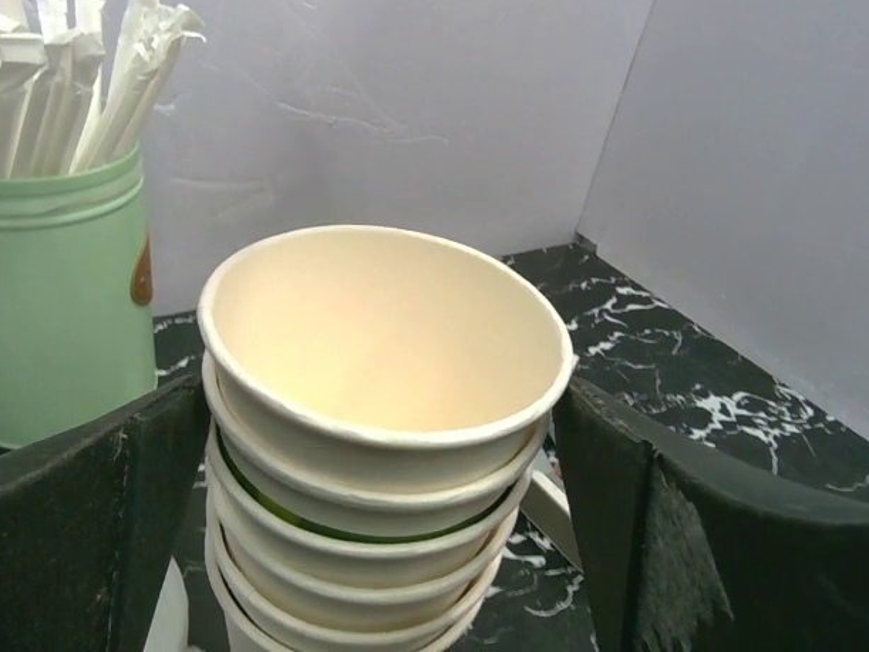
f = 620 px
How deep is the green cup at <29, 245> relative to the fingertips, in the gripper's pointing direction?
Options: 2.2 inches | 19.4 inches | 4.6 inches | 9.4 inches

4.6 inches

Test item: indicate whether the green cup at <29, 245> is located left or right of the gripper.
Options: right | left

left

